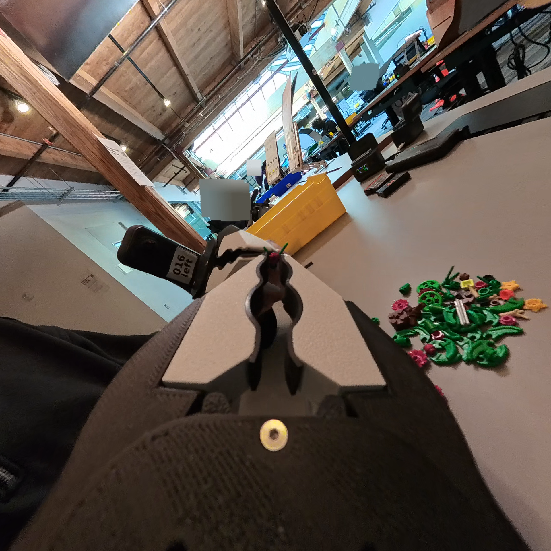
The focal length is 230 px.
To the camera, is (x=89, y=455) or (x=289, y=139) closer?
(x=89, y=455)

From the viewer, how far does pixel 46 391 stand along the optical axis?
0.252m

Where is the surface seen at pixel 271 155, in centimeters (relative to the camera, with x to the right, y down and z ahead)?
(-4.5, -129.5, 250.4)

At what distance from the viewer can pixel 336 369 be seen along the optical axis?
0.222 ft

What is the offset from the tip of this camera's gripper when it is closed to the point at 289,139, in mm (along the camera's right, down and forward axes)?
(85, -786, 1206)

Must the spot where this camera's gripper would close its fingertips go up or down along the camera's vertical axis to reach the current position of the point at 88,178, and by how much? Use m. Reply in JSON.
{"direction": "up", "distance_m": 2.060}

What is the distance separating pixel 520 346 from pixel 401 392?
0.444 feet

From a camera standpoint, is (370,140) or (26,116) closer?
(370,140)

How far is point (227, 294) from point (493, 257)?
0.743 feet

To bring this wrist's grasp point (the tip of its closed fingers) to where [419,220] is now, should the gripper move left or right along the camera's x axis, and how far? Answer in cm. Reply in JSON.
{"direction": "right", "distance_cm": 19.2}

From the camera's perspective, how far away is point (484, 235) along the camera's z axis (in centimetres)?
21.7

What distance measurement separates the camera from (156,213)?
1.862 meters

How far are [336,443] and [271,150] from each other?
9.162ft

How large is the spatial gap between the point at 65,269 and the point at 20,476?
15.341 ft

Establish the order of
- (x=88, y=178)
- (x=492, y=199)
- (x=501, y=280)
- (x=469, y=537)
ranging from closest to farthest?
(x=469, y=537) → (x=501, y=280) → (x=492, y=199) → (x=88, y=178)

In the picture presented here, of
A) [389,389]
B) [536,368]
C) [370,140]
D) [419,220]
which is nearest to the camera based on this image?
[389,389]

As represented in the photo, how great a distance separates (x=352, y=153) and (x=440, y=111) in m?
2.982

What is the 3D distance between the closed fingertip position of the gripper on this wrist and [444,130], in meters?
0.592

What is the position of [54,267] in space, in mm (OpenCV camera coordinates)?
(-3467, -133, 3629)

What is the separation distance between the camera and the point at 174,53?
11.522ft

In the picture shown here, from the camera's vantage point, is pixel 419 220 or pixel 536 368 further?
pixel 419 220

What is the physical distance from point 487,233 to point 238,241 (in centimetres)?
23.2

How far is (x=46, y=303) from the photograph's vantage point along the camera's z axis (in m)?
3.744

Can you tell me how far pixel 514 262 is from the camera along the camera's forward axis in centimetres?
17.8

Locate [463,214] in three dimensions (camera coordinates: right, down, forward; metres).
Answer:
(0.211, -0.068, 0.259)

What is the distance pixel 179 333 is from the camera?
79 millimetres

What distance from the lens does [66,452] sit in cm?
21.7
